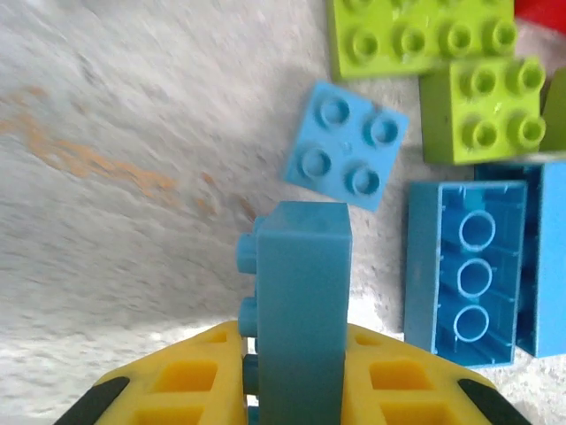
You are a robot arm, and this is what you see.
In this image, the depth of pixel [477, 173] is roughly 130 mm.
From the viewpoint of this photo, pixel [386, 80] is 124 mm away.
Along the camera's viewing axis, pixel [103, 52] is 110 mm out.
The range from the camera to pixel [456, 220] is 112 mm.
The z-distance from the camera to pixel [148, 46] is 112 mm.
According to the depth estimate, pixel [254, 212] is 124 mm from the camera.
